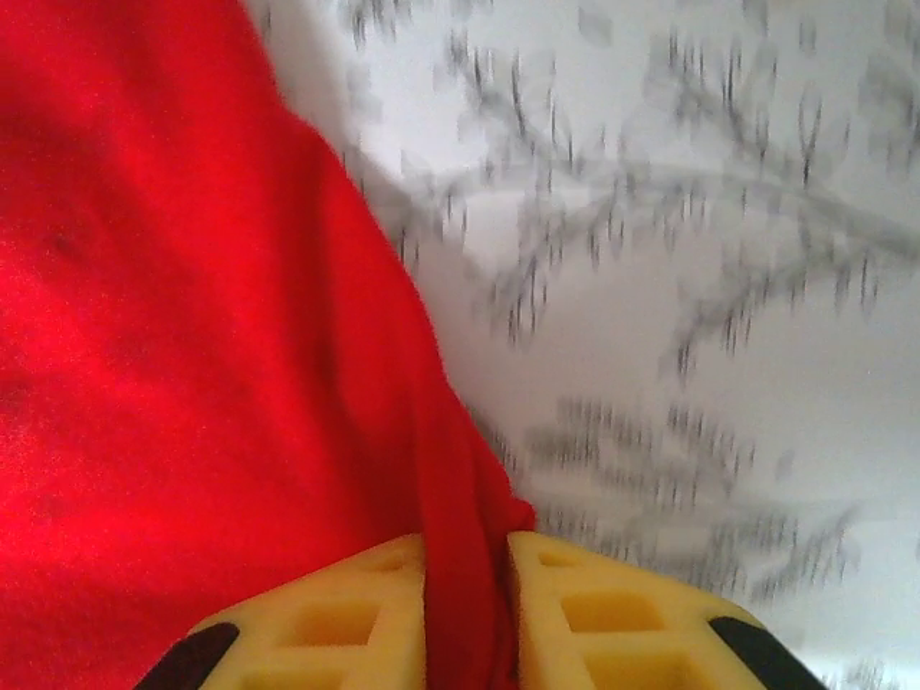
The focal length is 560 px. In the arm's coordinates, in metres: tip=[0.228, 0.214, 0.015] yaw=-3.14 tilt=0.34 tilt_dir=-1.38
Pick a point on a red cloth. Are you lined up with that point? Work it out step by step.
Red cloth: at (174, 360)
Going straight down, the gripper lands at: (471, 558)
Offset right in the image ≈ -0.048 m
Offset up in the image ≈ 0.034 m
Image right, in the arm's axes = (cos(yaw), sin(yaw)) = (cos(-3.14), sin(-3.14)) = (-1.000, -0.002)
Image up, in the arm's axes = (-sin(yaw), cos(yaw)) = (0.002, -1.000)
Move = offset right · image right + offset up · image up = -0.048 · (-1.000, -0.002) + 0.034 · (0.002, -1.000) = (0.048, -0.034) m
New position = tip + move = (0.228, 0.214) + (0.048, -0.034) = (0.276, 0.180) m
Distance to move = √(0.048² + (-0.034)²) = 0.059 m
Lined up (within 0.02 m)? 0.059 ≥ 0.02, so no
